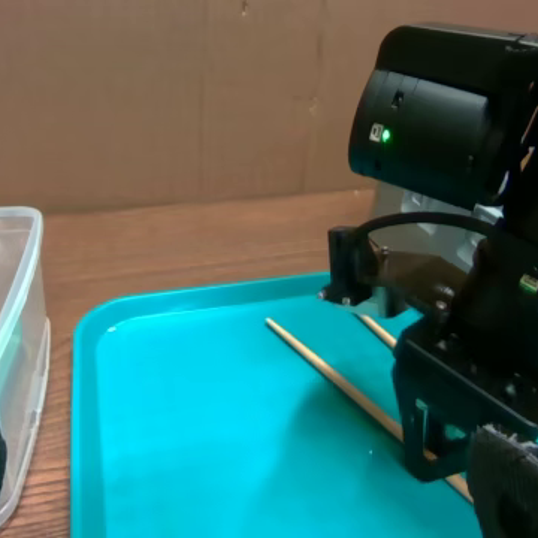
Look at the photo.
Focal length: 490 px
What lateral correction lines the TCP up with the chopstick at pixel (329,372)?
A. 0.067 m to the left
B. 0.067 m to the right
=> B.
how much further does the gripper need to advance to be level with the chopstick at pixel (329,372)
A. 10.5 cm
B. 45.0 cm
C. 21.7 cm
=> C.
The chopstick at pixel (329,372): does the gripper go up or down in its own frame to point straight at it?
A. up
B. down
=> B.
